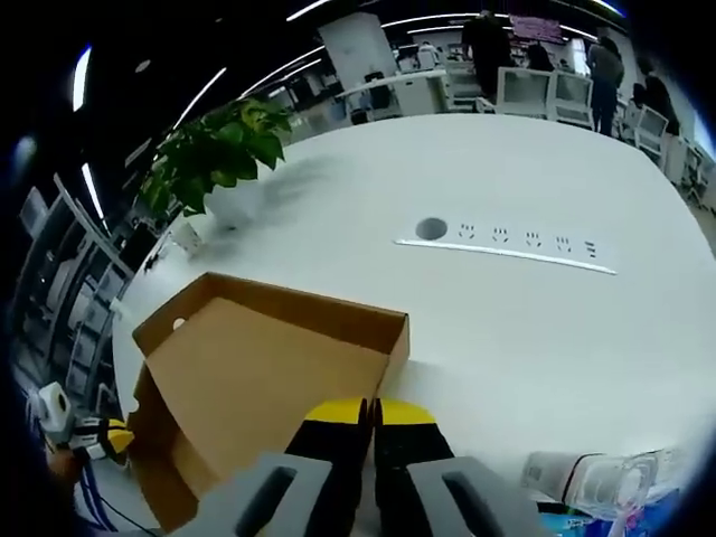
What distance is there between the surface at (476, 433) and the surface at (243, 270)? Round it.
42cm.
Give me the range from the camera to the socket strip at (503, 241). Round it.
25cm.
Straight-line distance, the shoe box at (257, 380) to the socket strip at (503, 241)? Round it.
30cm.
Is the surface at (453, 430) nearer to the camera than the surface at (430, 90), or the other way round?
The surface at (453, 430).
